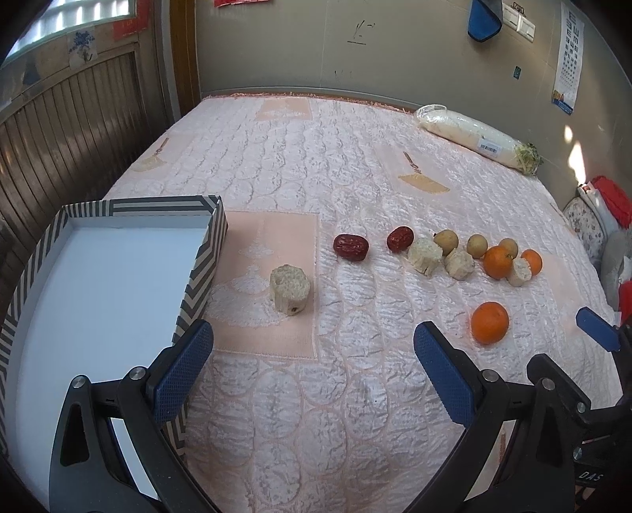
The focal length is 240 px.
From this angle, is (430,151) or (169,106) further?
(169,106)

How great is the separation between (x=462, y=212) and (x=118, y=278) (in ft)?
1.227

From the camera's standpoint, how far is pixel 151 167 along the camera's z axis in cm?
27.1

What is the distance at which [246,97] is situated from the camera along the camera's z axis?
460 millimetres

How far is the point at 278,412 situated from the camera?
122 millimetres

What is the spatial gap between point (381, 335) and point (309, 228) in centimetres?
11.0

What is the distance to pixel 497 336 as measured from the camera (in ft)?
0.459

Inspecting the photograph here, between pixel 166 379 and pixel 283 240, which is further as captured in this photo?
pixel 283 240

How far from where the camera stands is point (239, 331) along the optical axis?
152 mm

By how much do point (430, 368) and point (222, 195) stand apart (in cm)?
23.4

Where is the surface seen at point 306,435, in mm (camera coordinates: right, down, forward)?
(-4, 104, 115)

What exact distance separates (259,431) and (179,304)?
0.104m

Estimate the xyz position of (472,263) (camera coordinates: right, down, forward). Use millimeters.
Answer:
(146, 5, 189)

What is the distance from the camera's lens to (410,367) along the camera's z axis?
0.468 feet

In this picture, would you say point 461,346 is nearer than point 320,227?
Yes

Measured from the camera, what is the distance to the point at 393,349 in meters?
0.152

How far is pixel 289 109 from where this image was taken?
0.409 metres

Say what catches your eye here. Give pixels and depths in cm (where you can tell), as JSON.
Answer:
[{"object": "striped box", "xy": [198, 261], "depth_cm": 14.0}, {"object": "pink quilted bed", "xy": [277, 166], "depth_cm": 27.4}, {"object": "wooden panel wall", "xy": [71, 130]}, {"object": "pale cut chunk", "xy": [289, 289], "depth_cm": 15.4}]
